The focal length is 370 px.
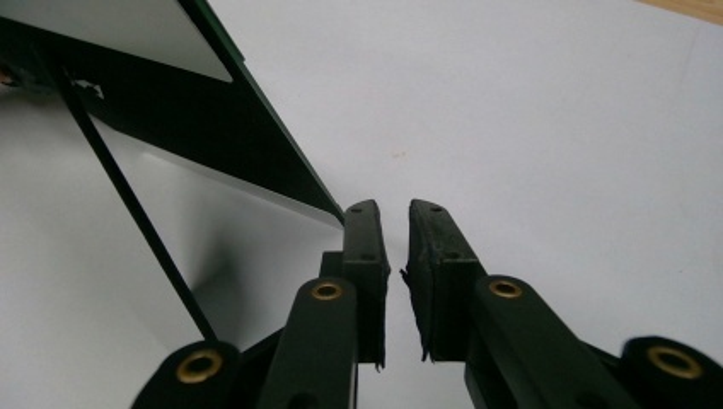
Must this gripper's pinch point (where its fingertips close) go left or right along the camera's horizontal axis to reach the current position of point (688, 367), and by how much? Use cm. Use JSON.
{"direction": "right", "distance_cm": 3.9}

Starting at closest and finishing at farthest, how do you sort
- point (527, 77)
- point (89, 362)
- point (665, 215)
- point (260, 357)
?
point (260, 357)
point (89, 362)
point (665, 215)
point (527, 77)

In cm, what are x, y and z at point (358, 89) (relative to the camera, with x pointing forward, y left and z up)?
(27.2, 0.2, 8.4)

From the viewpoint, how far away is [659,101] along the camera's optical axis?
248 millimetres

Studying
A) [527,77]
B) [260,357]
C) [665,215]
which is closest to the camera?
[260,357]

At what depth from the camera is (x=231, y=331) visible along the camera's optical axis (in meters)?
0.184

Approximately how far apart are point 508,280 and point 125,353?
19.2 centimetres

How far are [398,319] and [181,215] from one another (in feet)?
0.468

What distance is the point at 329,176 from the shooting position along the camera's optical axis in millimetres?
232

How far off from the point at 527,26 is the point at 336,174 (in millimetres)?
209

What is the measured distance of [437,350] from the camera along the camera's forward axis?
0.080 m

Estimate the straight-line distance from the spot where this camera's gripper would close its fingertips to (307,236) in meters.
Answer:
0.105

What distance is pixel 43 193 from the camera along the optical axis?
0.793 feet

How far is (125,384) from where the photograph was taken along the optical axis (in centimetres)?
17.5

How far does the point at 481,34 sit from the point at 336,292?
0.292 meters

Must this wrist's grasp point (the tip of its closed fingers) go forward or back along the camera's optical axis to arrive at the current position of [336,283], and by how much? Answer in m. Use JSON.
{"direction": "back", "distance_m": 0.040}

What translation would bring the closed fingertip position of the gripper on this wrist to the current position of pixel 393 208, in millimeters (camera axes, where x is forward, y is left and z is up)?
(103, -10, 4)

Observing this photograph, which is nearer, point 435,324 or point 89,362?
point 435,324

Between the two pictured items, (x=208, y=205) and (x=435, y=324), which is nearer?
(x=435, y=324)

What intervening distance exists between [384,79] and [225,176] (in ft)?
0.440

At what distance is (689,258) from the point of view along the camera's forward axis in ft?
0.619

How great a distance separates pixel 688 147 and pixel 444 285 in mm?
243

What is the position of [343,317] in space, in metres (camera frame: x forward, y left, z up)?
(0.063, 0.003, -0.019)

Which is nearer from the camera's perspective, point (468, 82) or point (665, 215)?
point (665, 215)

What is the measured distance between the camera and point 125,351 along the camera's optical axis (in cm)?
18.3

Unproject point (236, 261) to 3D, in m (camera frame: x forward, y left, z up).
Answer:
(0.204, 0.069, -0.032)

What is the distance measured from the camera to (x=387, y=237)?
20.6 cm
